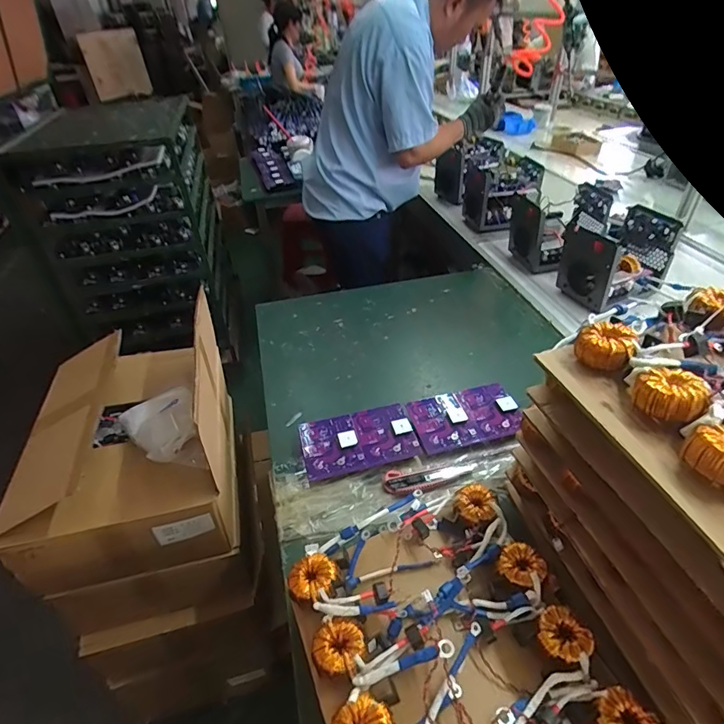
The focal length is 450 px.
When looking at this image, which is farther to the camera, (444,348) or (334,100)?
(334,100)

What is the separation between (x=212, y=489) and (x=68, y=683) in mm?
1082

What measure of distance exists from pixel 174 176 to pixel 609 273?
138.5cm

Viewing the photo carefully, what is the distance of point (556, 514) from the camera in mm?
586

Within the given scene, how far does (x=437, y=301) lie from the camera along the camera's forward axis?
3.888ft

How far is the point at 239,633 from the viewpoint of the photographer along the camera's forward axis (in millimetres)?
945

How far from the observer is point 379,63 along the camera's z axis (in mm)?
1205

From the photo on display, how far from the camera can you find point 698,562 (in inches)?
15.25

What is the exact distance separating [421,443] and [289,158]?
1829 millimetres

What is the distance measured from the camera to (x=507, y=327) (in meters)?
1.055

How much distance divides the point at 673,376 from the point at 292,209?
223.7 centimetres

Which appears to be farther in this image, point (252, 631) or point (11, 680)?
point (11, 680)

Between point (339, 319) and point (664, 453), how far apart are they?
2.649 feet

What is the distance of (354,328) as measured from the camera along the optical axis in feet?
3.602

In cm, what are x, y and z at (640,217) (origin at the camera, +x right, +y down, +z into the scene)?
(67.9, -35.3, 108.7)

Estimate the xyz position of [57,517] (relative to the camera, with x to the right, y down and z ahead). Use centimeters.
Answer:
(-44.4, 22.6, 65.0)

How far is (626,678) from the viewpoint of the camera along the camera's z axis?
50.3 cm

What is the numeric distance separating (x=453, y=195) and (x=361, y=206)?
0.468 meters

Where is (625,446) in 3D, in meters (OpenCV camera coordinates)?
(0.258, 0.083, 0.435)

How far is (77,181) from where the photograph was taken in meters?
1.436

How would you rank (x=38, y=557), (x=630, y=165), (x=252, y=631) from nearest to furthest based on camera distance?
(x=38, y=557) → (x=252, y=631) → (x=630, y=165)

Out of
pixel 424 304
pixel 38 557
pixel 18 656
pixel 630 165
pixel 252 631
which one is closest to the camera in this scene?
pixel 38 557

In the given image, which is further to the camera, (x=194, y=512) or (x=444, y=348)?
(x=444, y=348)
